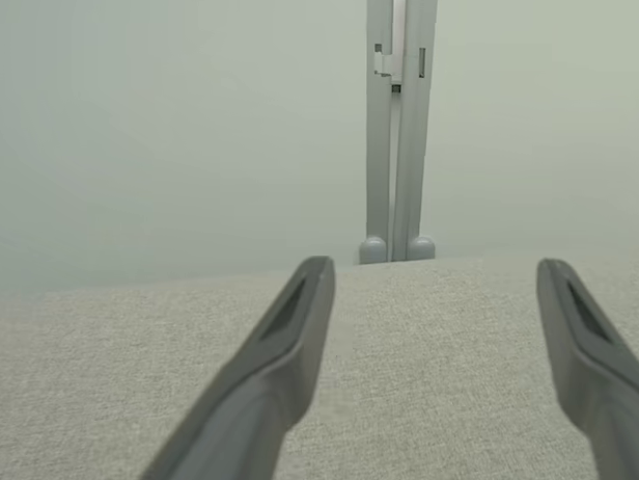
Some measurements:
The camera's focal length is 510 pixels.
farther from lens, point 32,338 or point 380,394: point 32,338
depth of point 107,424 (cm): 27.2
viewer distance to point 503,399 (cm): 26.2
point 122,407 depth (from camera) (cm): 28.2
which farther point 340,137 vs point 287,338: point 340,137
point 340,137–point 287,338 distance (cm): 61.0
